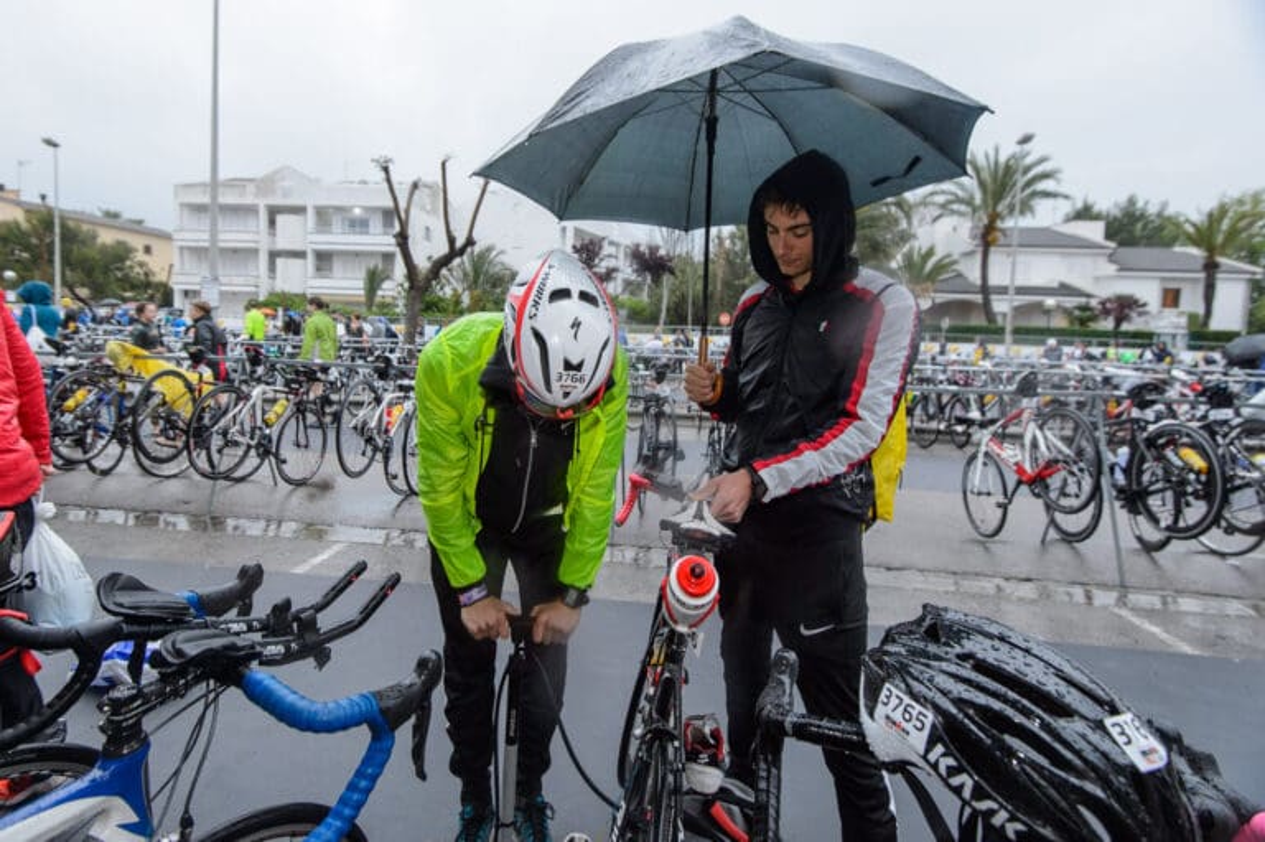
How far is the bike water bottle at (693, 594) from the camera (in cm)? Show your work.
Opposite edges: (689, 554), (689, 633)
Physical span ≈ 20.5 cm
Apparent span = 633 - 554 = 79 px
Focal length ≈ 720 px
Distance from the camera = focal length · physical span / apparent span = 720 · 20.5 / 79 = 186.8 cm
